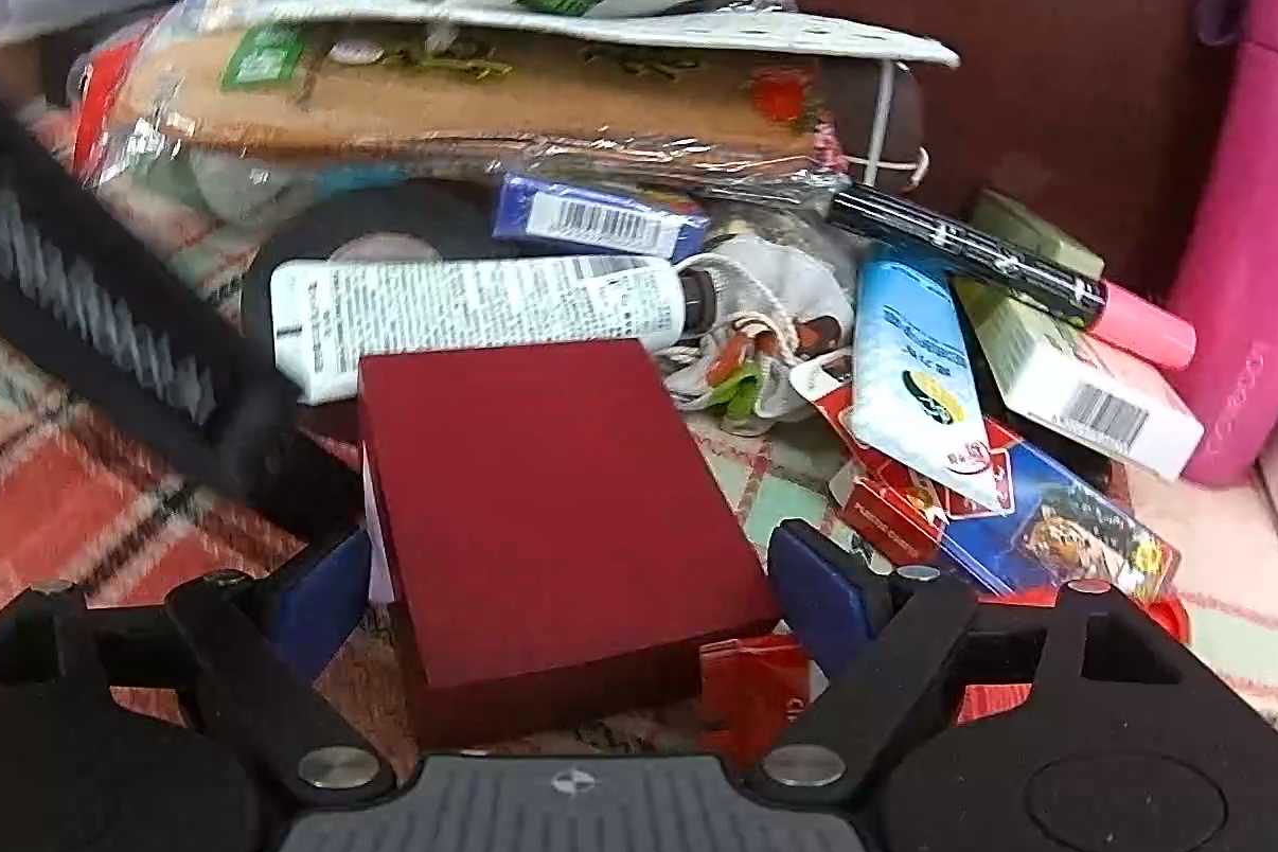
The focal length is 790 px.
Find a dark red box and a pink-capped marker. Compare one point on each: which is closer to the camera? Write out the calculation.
Dark red box: at (542, 509), depth ≈ 12.9 cm
Pink-capped marker: at (975, 244), depth ≈ 21.9 cm
Depths: 12.9 < 21.9
Answer: dark red box
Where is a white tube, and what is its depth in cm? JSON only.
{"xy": [467, 307], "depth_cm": 19.0}
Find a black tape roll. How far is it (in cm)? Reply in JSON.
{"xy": [383, 223], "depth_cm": 22.1}
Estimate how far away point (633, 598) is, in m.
0.119
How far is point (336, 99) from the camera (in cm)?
21.1
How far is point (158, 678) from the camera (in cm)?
7.6
